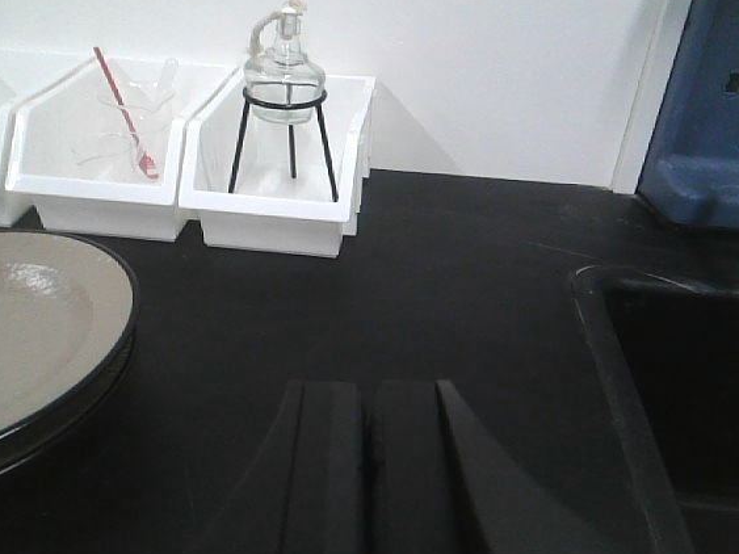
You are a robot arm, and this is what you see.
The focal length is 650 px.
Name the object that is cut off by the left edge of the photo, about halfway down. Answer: It is a round beige plate or shallow dish with a dark rim.
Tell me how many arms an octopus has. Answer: Eight arms
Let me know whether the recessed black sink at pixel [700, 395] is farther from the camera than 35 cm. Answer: Yes.
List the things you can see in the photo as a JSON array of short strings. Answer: ["white plastic bins", "clear glass jug", "black three-legged stand", "clear plastic cups", "red stick-like utensil", "beige dish with dark rim", "black countertop", "recessed black sink", "blue object", "white wall", "dark gripper fingers"]
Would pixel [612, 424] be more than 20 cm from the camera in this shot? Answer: Yes.
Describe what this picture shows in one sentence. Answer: A dark gripper reaches over a black surface with a beige dish on the left, white bins holding glass and plastic items at the back, and a recessed black basin on the right.
